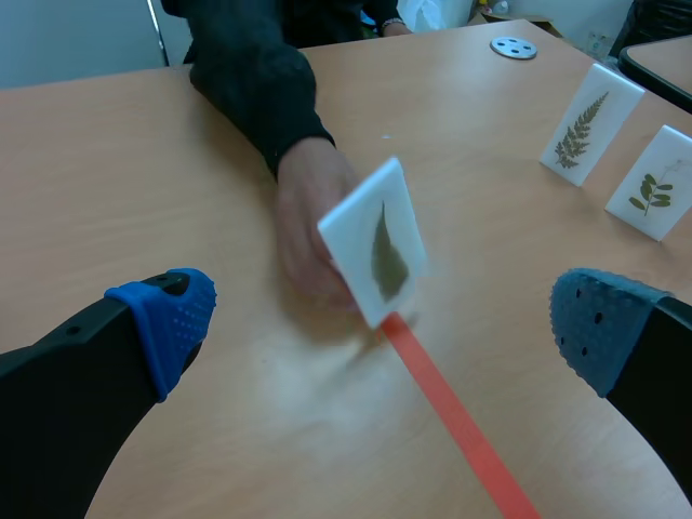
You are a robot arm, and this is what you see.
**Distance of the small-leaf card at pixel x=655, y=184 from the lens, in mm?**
Approximately 404 millimetres.

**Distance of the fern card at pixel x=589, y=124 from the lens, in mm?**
Approximately 432 millimetres.

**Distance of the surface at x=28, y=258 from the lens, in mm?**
Approximately 339 millimetres.

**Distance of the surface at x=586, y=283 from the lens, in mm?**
Approximately 95 millimetres.

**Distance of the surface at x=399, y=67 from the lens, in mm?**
Approximately 604 millimetres.

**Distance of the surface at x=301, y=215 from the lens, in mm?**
Approximately 321 millimetres.

